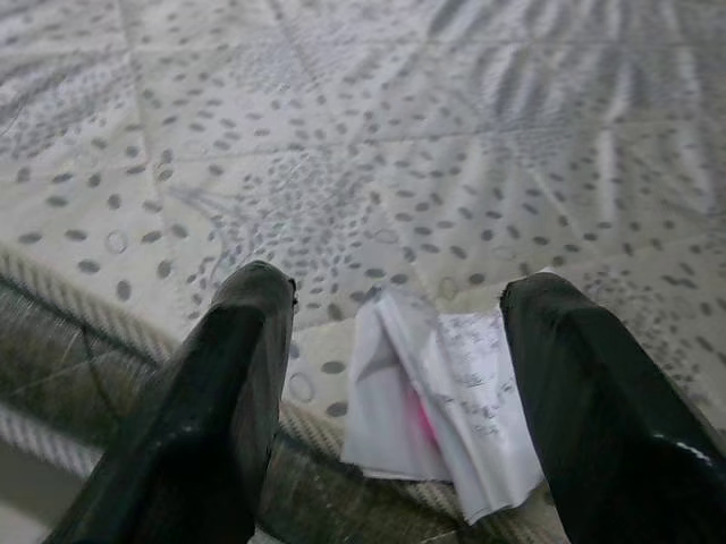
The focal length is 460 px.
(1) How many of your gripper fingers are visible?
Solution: Two.
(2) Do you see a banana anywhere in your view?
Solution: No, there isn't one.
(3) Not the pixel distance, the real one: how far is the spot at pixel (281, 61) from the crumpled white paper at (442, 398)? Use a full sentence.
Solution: distance from the spot at pixel (281, 61) to the crumpled white paper at (442, 398) is roughly 23.0 centimeters
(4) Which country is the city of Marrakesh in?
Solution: Morocco.
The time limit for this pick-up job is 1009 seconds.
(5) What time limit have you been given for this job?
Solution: The time limit is 1009 seconds.
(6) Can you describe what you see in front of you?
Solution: My two dark gripper fingers are on either side of a folded, crumpled piece of white paper with writing and a bit of pink on it. It lies near the edge of a pale quilted surface, like a mattress, covered in small grey oval spots. A darker fabric band with pale ribbed trim runs along the edge.
